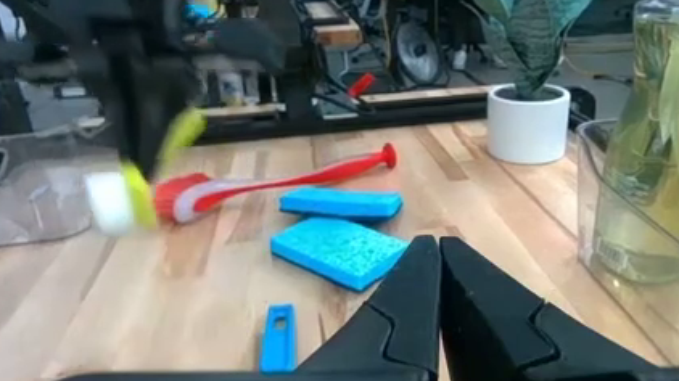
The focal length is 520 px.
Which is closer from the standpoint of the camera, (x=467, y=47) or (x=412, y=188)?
(x=412, y=188)

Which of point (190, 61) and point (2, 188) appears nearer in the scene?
point (190, 61)

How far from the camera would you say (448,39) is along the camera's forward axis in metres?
4.11

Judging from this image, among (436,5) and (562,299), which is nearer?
(562,299)

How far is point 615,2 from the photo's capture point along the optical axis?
4.42 m

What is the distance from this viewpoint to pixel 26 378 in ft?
1.15

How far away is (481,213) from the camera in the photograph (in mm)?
490

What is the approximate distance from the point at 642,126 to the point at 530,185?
208 mm

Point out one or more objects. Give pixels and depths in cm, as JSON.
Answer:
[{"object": "potted plant", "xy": [530, 42], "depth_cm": 54.0}, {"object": "blue brush", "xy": [275, 336], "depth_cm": 34.4}]

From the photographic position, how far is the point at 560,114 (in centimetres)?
57.5

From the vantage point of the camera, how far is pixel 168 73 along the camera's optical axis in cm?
34.8

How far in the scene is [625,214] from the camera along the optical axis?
346mm

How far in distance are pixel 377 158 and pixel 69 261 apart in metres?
0.31

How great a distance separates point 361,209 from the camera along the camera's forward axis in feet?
1.57

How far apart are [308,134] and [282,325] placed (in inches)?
16.16

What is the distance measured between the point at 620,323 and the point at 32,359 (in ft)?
1.27

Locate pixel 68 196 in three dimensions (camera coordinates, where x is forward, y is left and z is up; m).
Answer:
(0.495, 0.240, -0.005)

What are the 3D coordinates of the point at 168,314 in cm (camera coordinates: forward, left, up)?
(39.6, 12.2, -8.9)
